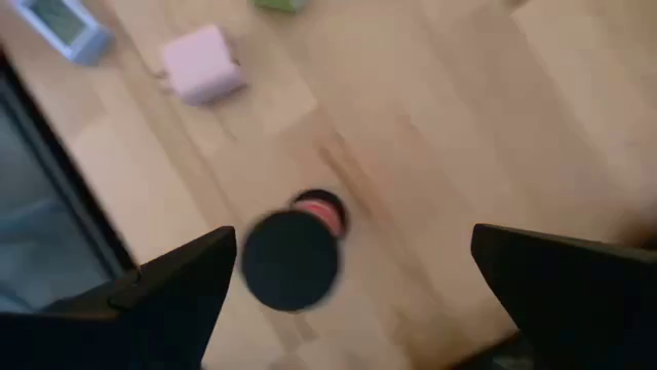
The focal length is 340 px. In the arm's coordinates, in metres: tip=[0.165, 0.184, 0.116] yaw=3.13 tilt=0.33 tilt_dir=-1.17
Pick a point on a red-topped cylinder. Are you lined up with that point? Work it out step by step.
Red-topped cylinder: pixel (293, 252)
Going straight down, the gripper lands at: (367, 199)
Error right in the image ≈ -0.030 m
Error up in the image ≈ -0.012 m
Image right, in the arm's axes = (cos(yaw), sin(yaw)) = (cos(3.13), sin(3.13)) = (-1.000, 0.012)
Image up, in the arm's axes = (-sin(yaw), cos(yaw)) = (-0.012, -1.000)
Move = error right * image right + error up * image up = -0.030 * (-1.000, 0.012) + (-0.012) * (-0.012, -1.000) = (0.030, 0.012) m
Goal = tip + move = (0.165, 0.184) + (0.030, 0.012) = (0.195, 0.196) m
Length of the move = sqrt(0.030^2 + 0.012^2) = 0.032 m
Lined up (within 0.02 m)? 0.032 >= 0.02, so no
